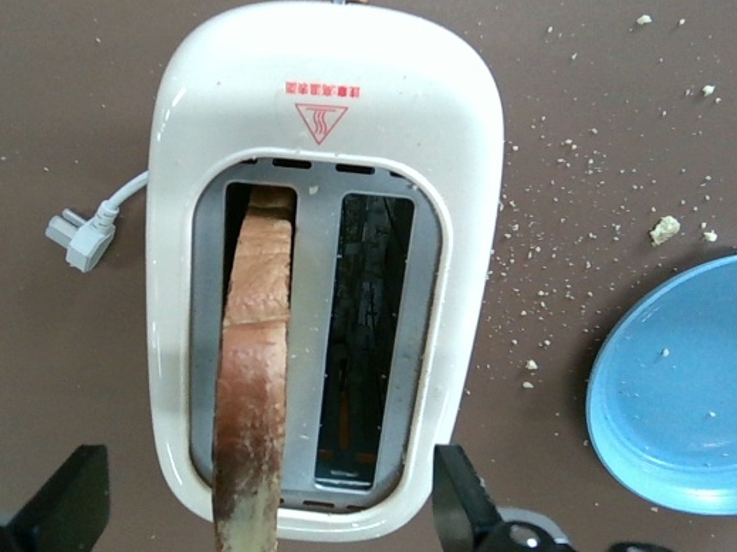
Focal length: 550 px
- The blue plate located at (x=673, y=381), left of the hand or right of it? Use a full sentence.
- With respect to the fingers, the blue plate located at (x=673, y=381) is located on the right.
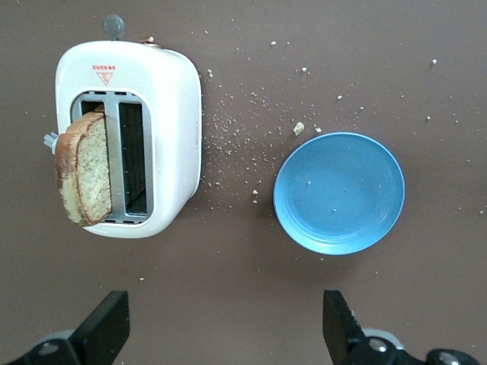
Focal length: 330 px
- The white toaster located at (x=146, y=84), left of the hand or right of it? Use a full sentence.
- With respect to the fingers, the white toaster located at (x=146, y=84) is located on the left.
